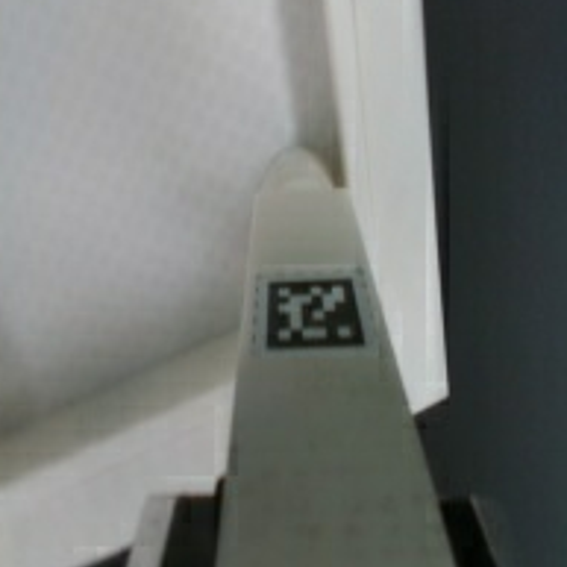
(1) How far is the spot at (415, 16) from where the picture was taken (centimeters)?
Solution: Around 14.6 cm
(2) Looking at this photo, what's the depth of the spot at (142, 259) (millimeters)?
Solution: Around 186 mm
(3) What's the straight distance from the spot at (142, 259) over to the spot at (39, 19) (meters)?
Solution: Around 0.060 m
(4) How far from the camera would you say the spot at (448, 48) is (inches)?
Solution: Around 6.9 in
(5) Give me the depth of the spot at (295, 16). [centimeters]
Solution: Around 16.9 cm
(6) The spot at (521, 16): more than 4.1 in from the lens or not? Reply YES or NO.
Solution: YES
